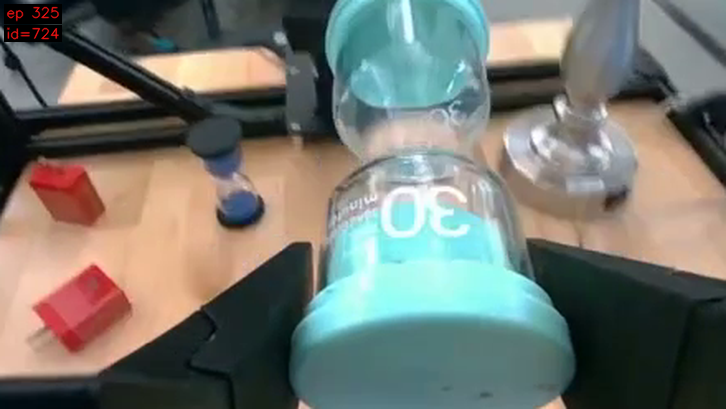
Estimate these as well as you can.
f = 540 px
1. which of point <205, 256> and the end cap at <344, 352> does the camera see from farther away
Checking point <205, 256> against the end cap at <344, 352>, the farther from the camera turns out to be point <205, 256>.
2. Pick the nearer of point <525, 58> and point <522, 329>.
The nearer to the camera, of point <525, 58> and point <522, 329>, is point <522, 329>.
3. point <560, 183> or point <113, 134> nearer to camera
Between point <113, 134> and point <560, 183>, the nearer to the camera turns out to be point <560, 183>.
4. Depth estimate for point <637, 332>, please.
The estimated depth of point <637, 332> from the camera is 2.7 inches.
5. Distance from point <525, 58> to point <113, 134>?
A straight line from point <113, 134> to point <525, 58> would be 19.7 inches long.
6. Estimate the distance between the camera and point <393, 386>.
The camera's distance to point <393, 386> comes out to 3.2 inches.
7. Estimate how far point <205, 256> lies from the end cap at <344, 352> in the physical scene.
The end cap at <344, 352> and point <205, 256> sit about 17.3 inches from each other.
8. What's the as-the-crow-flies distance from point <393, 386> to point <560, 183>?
The 3D distance between point <393, 386> and point <560, 183> comes to 17.6 inches.
